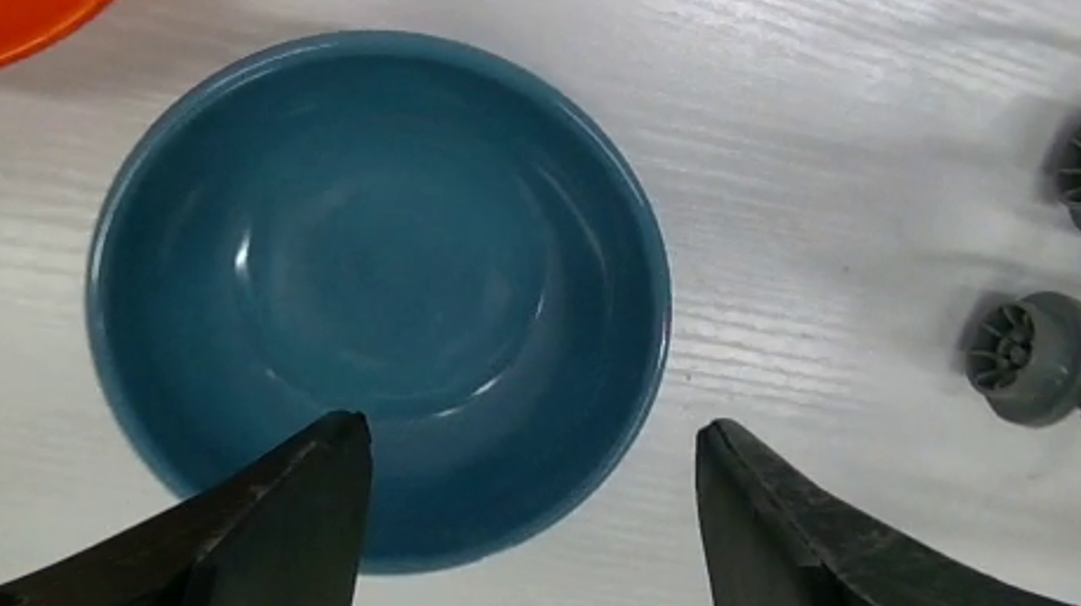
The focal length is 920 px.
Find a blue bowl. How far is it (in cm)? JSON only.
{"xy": [379, 226], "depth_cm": 21.9}
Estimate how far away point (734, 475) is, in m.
0.116
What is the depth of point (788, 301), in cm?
24.4
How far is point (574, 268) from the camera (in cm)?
22.2
